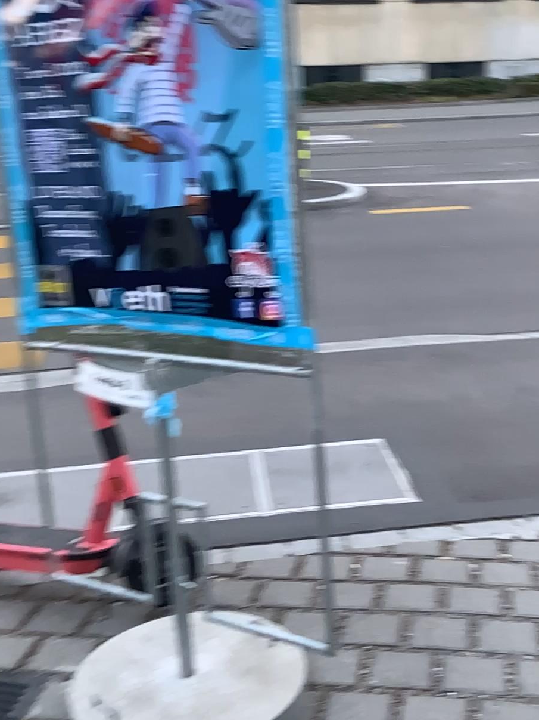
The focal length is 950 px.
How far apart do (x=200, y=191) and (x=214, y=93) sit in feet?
0.74

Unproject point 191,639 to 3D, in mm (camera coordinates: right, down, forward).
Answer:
(-220, 789, 2794)

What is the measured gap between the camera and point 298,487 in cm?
396

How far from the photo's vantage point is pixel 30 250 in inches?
97.9

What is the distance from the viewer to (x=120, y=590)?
10.4 feet

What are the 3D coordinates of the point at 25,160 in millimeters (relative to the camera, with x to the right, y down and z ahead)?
(-620, -507, 2410)

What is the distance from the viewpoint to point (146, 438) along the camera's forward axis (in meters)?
4.53

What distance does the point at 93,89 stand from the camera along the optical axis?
2227 millimetres

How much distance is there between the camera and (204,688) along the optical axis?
254 cm

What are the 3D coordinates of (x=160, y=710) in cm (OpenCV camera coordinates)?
(-27, 87, 247)

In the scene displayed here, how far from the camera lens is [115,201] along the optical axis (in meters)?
2.29

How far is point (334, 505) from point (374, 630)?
0.91m

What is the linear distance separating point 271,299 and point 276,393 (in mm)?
2547

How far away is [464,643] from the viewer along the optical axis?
109 inches

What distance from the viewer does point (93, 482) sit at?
410 cm
